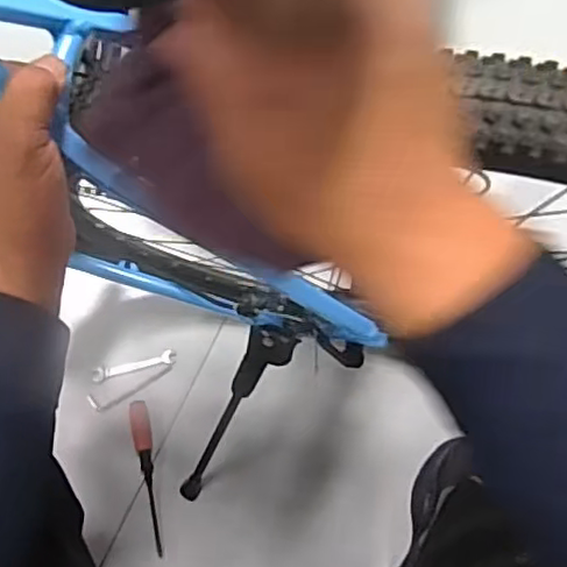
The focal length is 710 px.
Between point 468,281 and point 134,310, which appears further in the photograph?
point 134,310

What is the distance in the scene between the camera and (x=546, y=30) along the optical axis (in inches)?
49.62

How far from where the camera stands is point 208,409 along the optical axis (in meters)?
0.947

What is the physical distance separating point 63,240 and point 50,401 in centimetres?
9.5

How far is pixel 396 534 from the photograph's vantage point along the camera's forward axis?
37.71 inches

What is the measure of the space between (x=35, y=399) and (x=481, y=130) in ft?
0.882

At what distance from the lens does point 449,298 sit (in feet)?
0.895

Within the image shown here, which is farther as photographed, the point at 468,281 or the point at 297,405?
the point at 297,405

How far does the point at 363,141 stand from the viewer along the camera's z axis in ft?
0.867

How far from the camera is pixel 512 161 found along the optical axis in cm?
37.0

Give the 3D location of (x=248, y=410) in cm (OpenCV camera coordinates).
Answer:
(-4.8, 17.1, 94.5)

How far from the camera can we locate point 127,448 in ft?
2.955

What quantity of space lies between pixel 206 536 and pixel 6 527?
56.5cm

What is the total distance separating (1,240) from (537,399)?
259mm

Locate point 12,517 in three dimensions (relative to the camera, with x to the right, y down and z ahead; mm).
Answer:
(-151, 132, 366)

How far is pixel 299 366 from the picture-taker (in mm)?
971

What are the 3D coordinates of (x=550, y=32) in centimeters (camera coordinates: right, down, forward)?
(39.6, -38.1, 126.1)

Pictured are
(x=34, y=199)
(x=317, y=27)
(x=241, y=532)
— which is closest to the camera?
(x=317, y=27)

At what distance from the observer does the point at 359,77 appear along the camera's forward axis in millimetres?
260

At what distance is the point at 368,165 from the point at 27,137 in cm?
18.2

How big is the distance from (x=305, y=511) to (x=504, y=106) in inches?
27.40

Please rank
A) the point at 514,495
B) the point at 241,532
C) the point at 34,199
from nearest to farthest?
the point at 514,495 → the point at 34,199 → the point at 241,532

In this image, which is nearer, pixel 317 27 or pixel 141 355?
pixel 317 27
